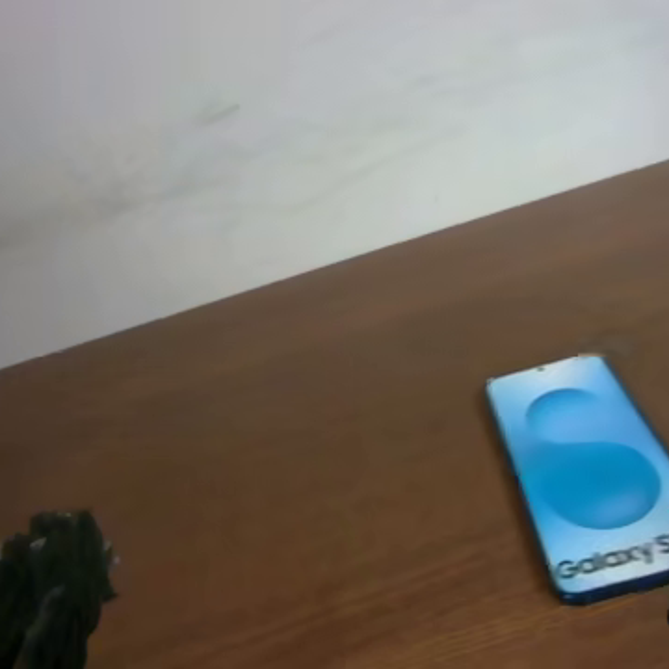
The left/right displacement of the phone relative to the tool tip is 0.100 m right.
The camera is separated from the phone by 0.289 m.
